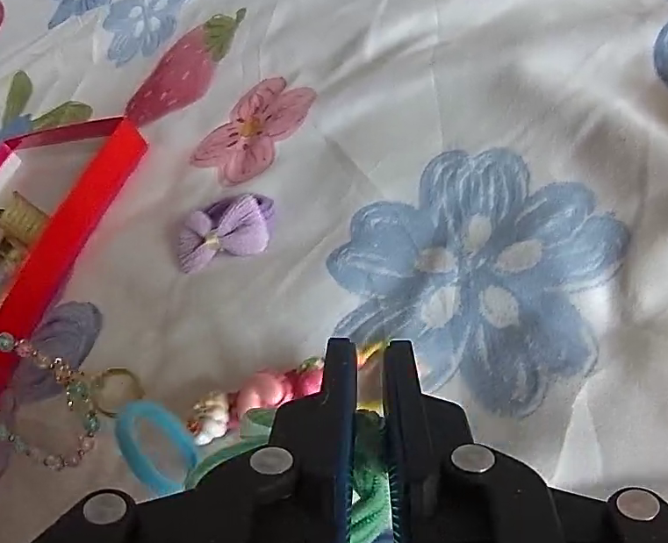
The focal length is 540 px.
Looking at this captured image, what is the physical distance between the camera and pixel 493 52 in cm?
23.4

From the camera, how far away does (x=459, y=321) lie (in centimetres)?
18.2

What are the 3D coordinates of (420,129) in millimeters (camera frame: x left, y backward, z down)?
(-38, -233, -63)

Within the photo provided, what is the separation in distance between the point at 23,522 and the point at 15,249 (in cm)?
23.2

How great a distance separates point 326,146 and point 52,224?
0.557 feet

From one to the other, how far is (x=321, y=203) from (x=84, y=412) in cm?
14.5

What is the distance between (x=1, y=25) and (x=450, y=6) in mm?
654

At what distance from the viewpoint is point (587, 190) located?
0.182m

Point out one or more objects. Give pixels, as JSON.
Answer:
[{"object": "green hair tie", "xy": [367, 498]}]

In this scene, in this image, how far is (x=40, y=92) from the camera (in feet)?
1.616

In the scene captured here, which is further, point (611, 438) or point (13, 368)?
point (13, 368)

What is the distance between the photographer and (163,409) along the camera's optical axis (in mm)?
207

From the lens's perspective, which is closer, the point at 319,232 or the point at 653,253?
the point at 653,253

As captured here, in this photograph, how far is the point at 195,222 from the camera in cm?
25.0

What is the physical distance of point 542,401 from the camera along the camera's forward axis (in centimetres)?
15.2

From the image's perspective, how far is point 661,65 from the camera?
0.191m

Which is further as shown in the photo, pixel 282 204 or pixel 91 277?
pixel 91 277

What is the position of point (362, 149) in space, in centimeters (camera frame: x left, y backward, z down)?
(-1.3, -24.4, -5.6)
